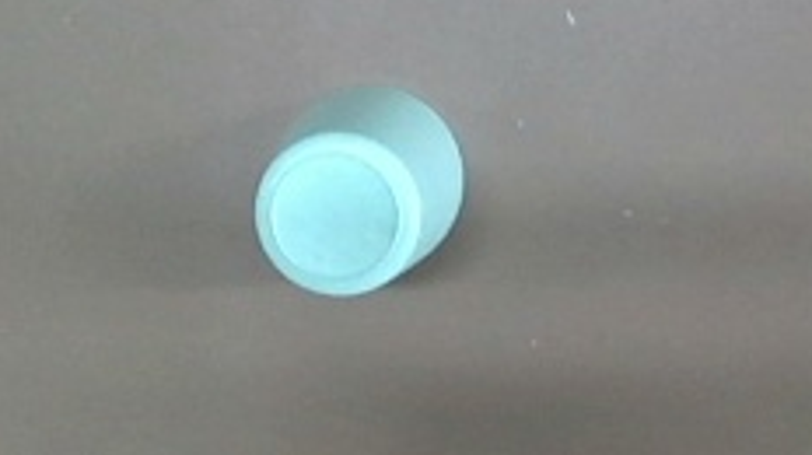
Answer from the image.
Operator: Any idea how wide the light blue cup located at <355, 204> is?
Robot: 6.3 cm
Operator: What's the camera's distance to the light blue cup located at <355, 204>?
Robot: 45.2 cm
